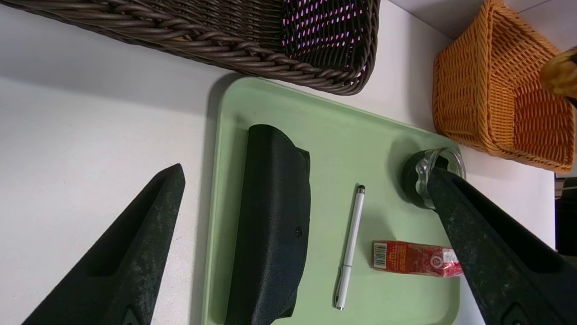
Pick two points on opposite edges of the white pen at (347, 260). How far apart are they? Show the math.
Real span ≈ 13.8 cm
Edge pixels: (338, 309), (362, 185)
Span in the image = sqrt((362 - 338)^2 + (309 - 185)^2) = 126 px
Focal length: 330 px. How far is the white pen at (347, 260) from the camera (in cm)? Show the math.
Depth = focal length * real span / span in the image = 330 * 13.8 / 126 = 36.1 cm
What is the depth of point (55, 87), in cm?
23.0
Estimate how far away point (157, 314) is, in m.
0.259
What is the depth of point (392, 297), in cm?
40.4
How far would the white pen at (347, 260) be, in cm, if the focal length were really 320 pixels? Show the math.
Depth = focal length * real span / span in the image = 320 * 13.8 / 126 = 35.0 cm
